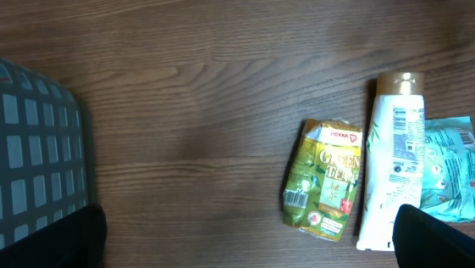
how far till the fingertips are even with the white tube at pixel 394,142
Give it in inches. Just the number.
7.8

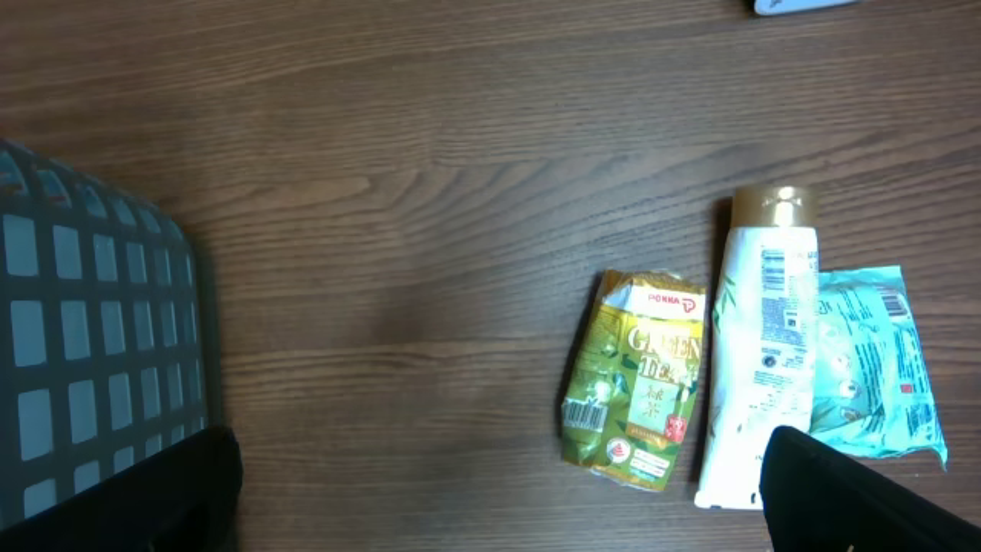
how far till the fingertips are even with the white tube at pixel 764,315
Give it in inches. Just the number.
7.8

